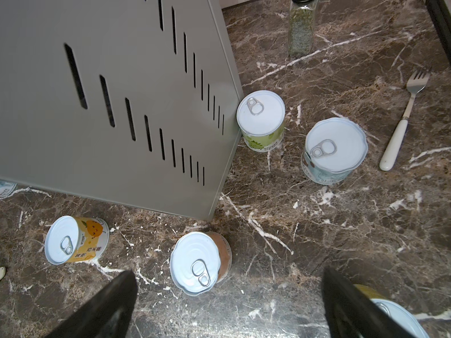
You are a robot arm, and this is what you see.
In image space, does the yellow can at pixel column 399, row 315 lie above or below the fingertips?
The yellow can at pixel column 399, row 315 appears below the fingertips in the image.

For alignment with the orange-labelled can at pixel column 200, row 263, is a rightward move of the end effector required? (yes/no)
no

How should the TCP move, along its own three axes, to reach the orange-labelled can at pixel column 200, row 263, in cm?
It's 3.5 centimeters left, 13.5 centimeters down and 11.7 centimeters forward in the gripper's frame.

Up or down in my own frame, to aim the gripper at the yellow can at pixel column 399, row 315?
For pointing at the yellow can at pixel column 399, row 315, the required vertical shift in the tool frame is down.

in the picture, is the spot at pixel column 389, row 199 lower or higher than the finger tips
The spot at pixel column 389, row 199 is higher in the picture.

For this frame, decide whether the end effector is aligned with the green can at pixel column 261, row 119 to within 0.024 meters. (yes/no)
no

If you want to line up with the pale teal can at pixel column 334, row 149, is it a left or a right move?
Right, no doubt.

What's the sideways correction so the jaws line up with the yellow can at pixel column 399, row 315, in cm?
It's 17.5 centimeters right.

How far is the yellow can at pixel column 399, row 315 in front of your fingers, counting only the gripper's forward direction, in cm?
Approx. 4.8 centimeters.

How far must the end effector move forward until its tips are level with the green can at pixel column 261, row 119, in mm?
It's 235 millimeters.

